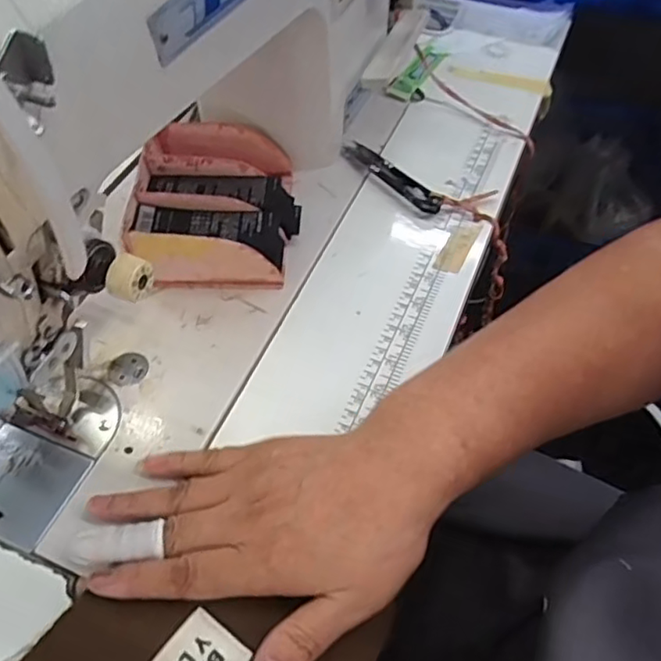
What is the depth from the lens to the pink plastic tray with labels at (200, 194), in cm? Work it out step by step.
Edge pixels: (124, 214), (300, 214)
True span parallel to the image plane ≈ 12.6 cm
Span in the image = 300 − 124 = 176 px
Focal length ≈ 620 px
Distance from the camera = focal length × true span / span in the image = 620 × 12.6 / 176 = 44.4 cm
